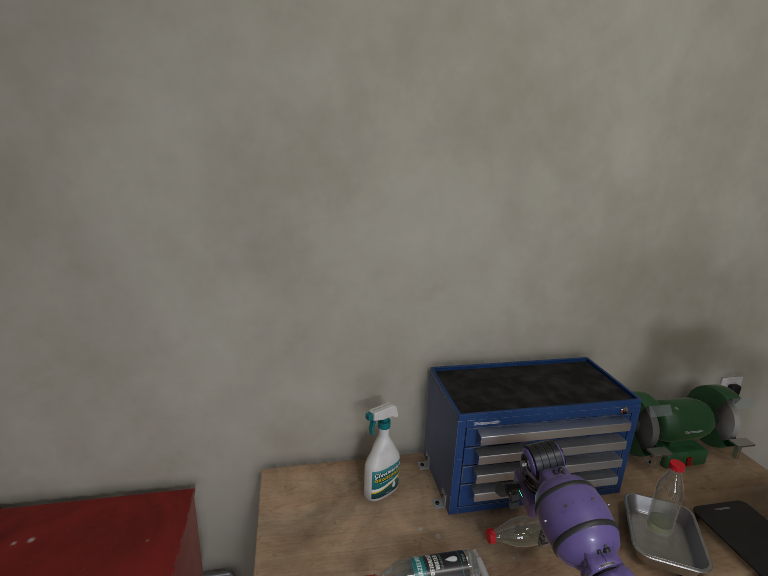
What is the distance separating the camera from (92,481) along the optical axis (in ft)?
4.115

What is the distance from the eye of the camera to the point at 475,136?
115.0 centimetres

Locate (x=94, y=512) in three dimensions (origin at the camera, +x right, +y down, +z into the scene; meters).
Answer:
(-0.732, 0.568, 1.178)

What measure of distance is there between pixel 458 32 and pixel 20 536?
61.51 inches

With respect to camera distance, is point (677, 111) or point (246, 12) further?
point (677, 111)

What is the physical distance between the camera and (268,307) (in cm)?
119.1

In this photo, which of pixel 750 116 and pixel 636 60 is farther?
pixel 750 116

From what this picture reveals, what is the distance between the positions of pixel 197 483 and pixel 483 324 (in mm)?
928

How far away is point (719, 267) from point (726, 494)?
0.657 m

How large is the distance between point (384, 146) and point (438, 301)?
43.6 cm

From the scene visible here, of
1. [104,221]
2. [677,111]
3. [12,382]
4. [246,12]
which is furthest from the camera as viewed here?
[677,111]

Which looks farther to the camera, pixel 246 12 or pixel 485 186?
pixel 485 186

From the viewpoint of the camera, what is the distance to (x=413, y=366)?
1.331m

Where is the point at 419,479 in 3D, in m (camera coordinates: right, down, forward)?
(0.101, 0.542, 1.319)

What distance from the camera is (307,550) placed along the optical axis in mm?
1086

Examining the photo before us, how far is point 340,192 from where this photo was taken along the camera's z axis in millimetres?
1131

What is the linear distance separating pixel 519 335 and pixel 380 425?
49.1 cm

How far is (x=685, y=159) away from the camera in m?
1.283

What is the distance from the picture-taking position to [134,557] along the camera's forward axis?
106.1 cm

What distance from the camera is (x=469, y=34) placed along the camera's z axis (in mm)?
1071

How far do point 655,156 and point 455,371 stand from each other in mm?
800

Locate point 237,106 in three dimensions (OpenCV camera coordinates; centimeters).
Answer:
(-32.3, -40.0, 102.7)

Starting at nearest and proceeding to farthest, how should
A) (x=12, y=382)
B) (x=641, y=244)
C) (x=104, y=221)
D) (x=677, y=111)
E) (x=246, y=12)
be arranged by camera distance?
(x=246, y=12) < (x=104, y=221) < (x=12, y=382) < (x=677, y=111) < (x=641, y=244)
